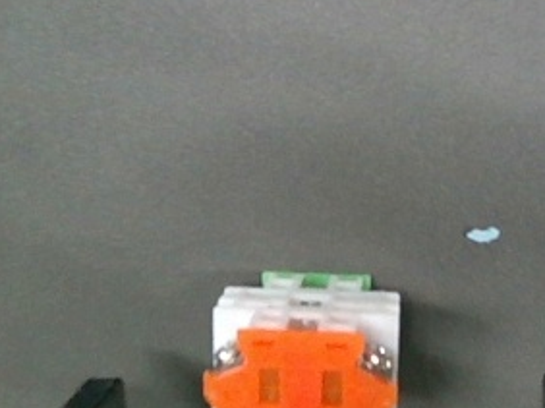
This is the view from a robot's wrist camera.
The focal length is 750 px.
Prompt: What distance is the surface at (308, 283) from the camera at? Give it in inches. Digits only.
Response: 6.5

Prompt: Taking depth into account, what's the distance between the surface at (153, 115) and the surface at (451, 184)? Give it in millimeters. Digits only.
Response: 65

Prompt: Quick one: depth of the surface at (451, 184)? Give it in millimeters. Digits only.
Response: 157

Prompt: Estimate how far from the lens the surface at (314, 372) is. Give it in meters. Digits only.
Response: 0.144

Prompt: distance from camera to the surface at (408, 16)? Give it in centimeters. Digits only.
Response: 14.8

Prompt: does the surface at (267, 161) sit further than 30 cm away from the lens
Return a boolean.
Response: False

